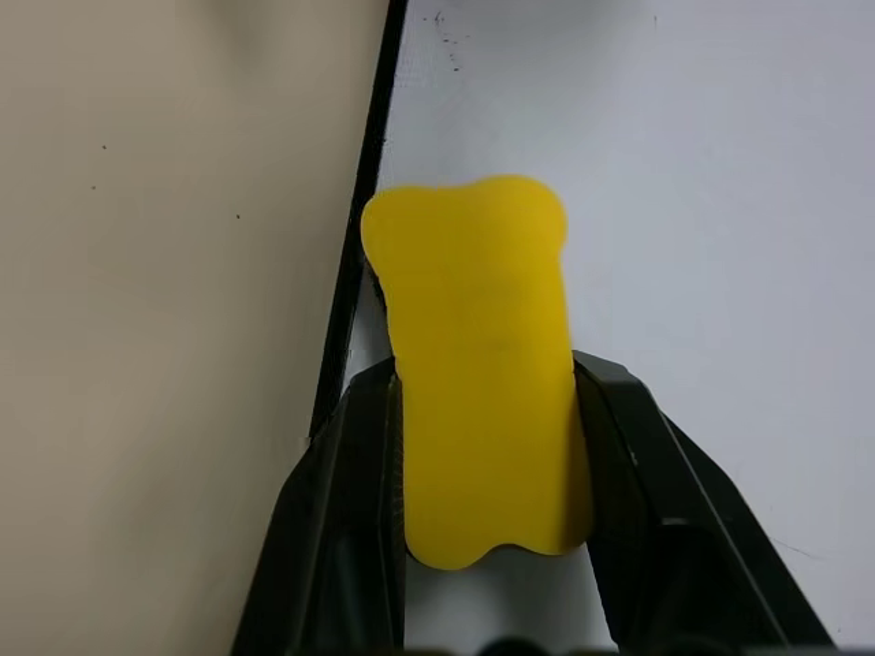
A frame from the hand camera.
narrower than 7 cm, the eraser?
yep
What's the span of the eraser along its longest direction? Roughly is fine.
6 cm
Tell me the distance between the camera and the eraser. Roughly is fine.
9 cm
